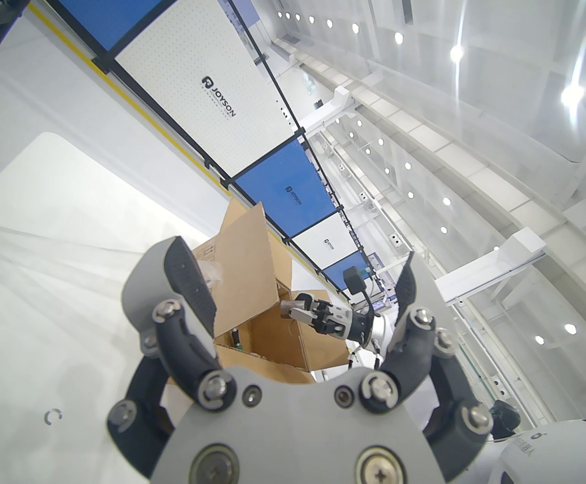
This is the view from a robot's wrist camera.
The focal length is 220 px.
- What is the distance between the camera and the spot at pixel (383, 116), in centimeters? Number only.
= 939.7
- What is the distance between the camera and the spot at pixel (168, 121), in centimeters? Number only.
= 205.1
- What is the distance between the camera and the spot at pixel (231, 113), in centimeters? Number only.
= 217.1
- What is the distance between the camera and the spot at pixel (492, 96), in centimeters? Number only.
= 604.7
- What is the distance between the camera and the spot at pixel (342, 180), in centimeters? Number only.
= 1027.8
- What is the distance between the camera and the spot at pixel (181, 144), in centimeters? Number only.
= 220.3
